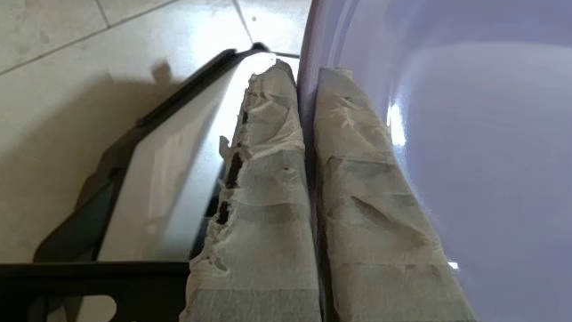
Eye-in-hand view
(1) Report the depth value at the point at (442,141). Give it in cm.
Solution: Estimated at 17cm.
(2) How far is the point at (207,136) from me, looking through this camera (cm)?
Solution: Looks like 56cm.
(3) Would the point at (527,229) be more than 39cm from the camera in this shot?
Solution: no
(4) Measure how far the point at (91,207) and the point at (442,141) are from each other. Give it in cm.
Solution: About 43cm, straight-line.
